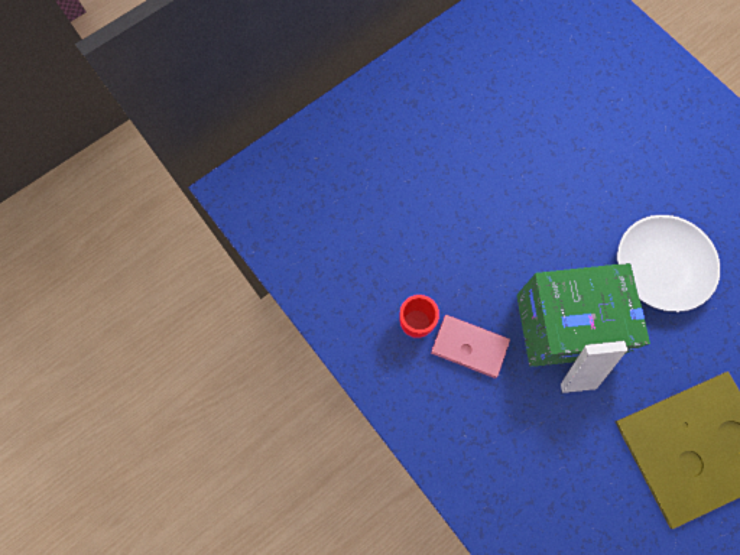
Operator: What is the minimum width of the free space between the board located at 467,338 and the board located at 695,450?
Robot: 7 in.
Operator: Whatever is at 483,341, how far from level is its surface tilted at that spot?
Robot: 0 degrees.
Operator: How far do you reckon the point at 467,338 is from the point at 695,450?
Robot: 13 in.
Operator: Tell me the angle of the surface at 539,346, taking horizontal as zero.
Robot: 90 degrees.
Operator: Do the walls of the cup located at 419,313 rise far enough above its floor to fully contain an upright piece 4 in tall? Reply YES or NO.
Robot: NO.
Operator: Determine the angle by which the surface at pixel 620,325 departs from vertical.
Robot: 90 degrees.
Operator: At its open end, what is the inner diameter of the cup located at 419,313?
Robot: 2 in.
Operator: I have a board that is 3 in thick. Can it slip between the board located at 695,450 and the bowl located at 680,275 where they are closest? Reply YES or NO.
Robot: YES.
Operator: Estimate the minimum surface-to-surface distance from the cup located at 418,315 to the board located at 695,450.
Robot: 11 in.
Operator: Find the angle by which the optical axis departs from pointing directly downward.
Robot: 16 degrees.
